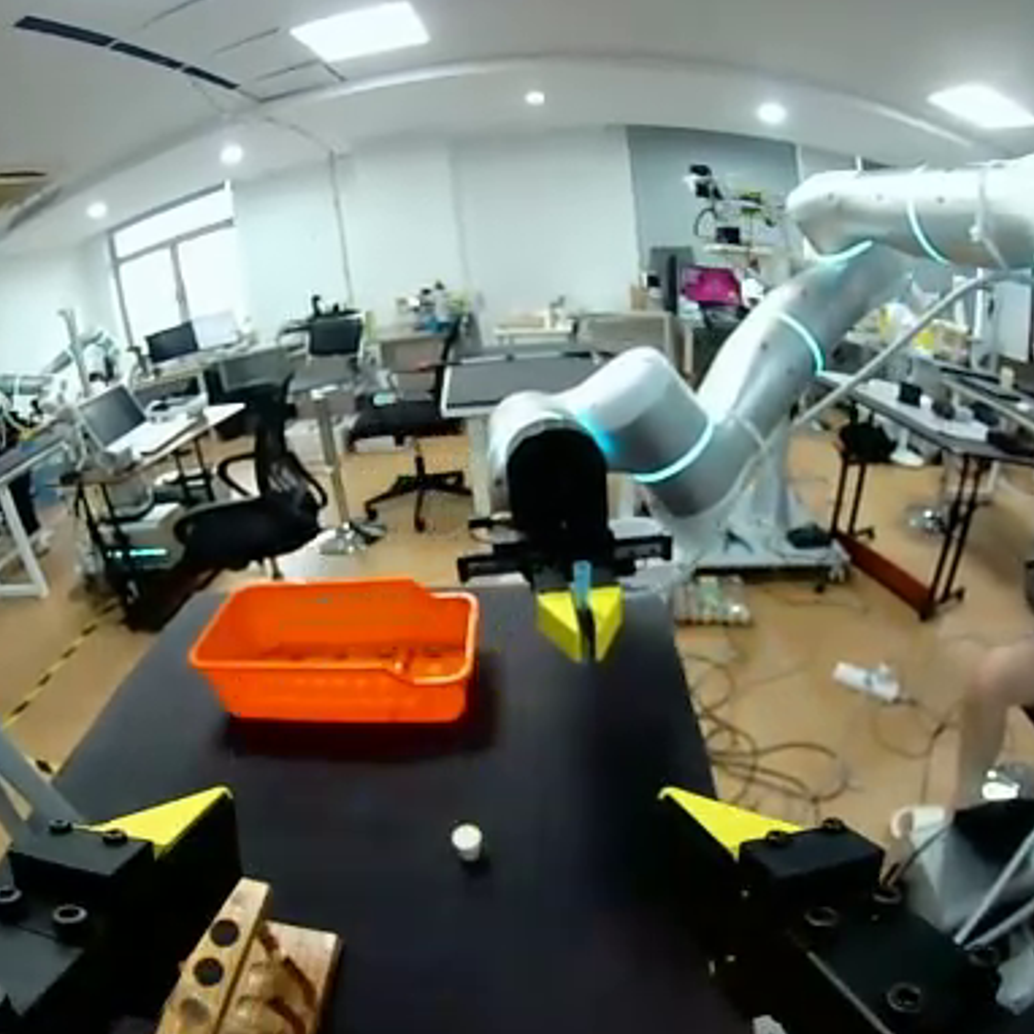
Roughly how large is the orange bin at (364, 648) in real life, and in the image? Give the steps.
True span ≈ 31.6 cm
Edge pixels: (193, 649), (475, 649)
Span in the image = 475 - 193 = 282 px
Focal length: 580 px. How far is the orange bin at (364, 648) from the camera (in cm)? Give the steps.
Depth = focal length * true span / span in the image = 580 * 31.6 / 282 = 65.0 cm
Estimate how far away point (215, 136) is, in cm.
286.3
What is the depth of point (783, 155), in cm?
343.3
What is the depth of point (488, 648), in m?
0.667
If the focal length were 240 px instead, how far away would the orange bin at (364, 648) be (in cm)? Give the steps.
Depth = focal length * true span / span in the image = 240 * 31.6 / 282 = 26.9 cm
